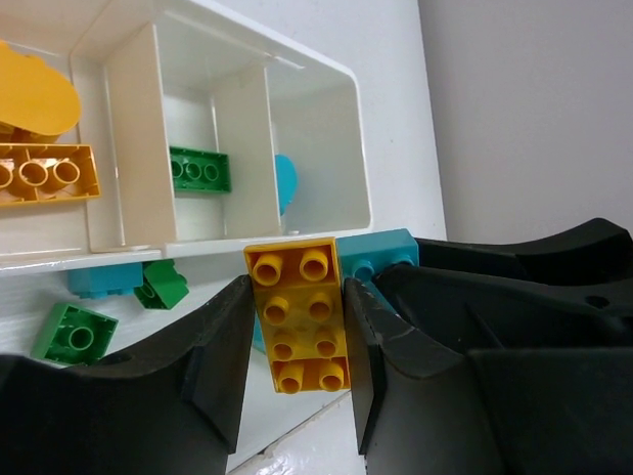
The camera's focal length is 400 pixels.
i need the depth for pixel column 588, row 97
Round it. Around 62 cm.
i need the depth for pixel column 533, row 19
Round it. Around 66 cm.
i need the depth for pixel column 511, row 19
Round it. Around 68 cm.
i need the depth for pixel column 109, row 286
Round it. Around 23 cm.
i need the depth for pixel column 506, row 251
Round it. Around 19 cm.
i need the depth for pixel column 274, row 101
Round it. Around 37 cm.
